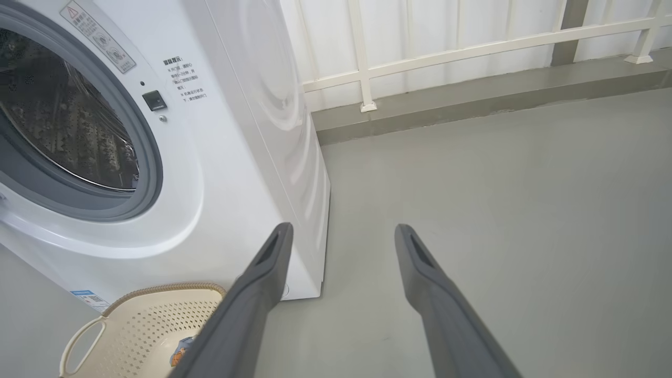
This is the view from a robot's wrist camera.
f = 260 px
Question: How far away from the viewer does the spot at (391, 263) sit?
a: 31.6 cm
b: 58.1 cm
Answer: b

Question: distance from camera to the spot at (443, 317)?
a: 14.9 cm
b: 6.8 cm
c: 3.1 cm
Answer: b

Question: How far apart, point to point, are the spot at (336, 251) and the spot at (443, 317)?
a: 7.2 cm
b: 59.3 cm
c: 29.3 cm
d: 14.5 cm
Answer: b

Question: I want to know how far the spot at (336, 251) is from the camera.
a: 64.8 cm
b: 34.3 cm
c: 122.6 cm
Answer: a

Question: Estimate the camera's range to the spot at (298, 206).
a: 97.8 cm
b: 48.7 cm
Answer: b

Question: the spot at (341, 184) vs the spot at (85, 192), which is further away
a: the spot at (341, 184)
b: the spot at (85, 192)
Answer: a

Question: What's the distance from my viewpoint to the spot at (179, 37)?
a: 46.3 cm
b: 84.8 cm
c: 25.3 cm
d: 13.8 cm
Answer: c

